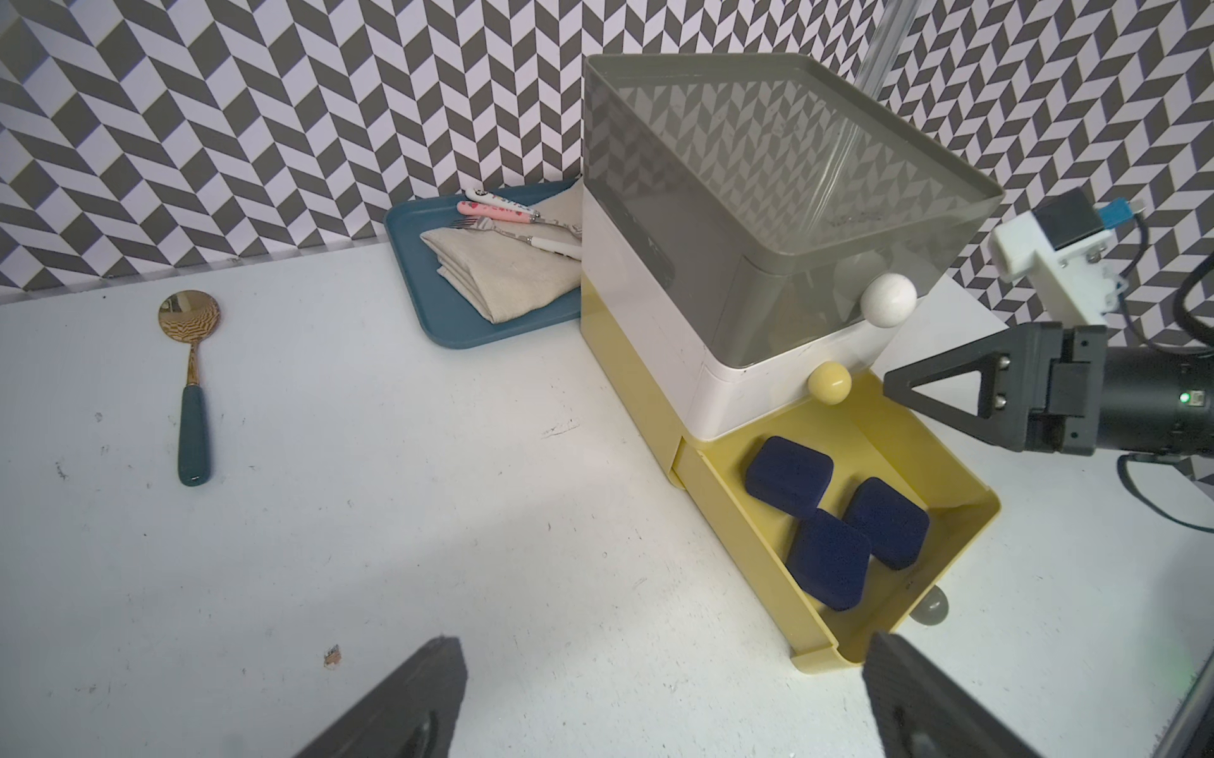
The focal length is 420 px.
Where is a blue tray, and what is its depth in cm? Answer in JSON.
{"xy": [457, 327], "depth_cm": 41.4}
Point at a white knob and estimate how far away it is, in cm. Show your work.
Location: (887, 301)
Edges: (871, 283), (906, 318)
Size in the image = √((906 − 871)² + (318 − 283)²) = 49 px
Physical size ≈ 2.7 cm
Distance = focal length × physical size ÷ size in the image = 420 × 2.7 ÷ 49 = 23.1 cm
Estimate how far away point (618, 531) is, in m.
0.34
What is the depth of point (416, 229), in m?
0.48
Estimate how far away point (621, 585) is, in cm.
31.4
